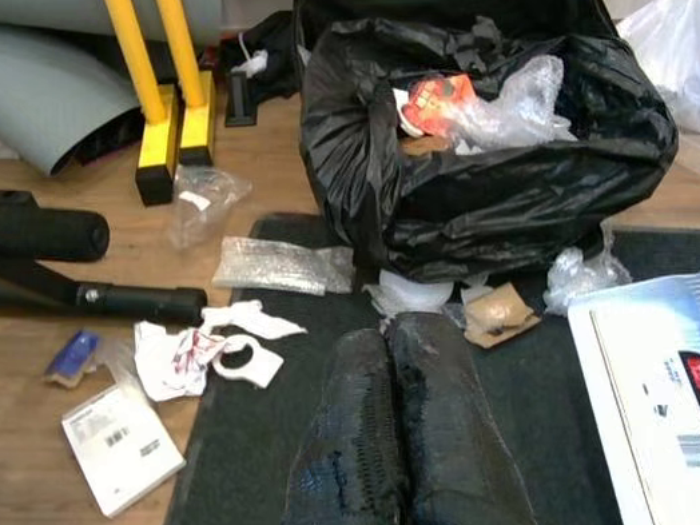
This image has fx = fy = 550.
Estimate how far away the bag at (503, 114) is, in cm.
76.4
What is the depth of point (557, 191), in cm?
74.8
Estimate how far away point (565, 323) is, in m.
0.766
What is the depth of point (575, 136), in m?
0.858
